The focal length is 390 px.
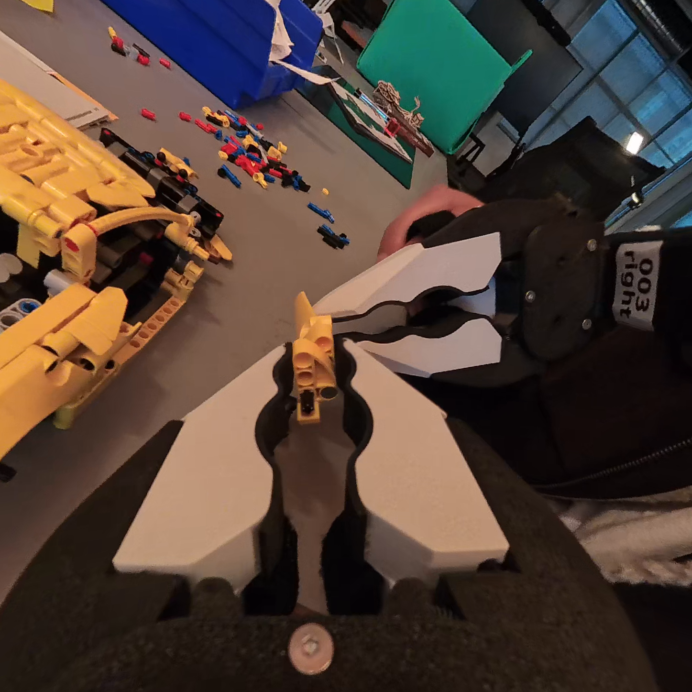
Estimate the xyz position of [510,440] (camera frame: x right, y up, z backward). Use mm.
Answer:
(146, -88, -351)

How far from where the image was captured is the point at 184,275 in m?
0.208

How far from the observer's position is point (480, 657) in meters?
0.047

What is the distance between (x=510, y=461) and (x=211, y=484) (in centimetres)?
33.1

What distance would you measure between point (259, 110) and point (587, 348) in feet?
1.524

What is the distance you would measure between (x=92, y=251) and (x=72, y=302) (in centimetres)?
2.0

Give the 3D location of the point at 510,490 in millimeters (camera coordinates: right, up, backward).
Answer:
(32, -29, -76)

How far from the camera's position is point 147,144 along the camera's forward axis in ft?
1.015

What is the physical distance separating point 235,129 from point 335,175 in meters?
0.154

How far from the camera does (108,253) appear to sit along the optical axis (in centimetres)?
18.1

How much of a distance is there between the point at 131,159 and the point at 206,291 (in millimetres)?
89

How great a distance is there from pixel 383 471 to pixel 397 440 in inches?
0.41

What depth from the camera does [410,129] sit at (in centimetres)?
109.0

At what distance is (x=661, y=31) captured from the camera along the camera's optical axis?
509.4cm

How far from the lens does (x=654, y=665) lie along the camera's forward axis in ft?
0.598

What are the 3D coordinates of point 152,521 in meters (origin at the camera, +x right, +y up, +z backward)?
(-0.035, -0.032, -0.065)

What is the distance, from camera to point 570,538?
6.8 centimetres

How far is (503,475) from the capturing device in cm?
8.0
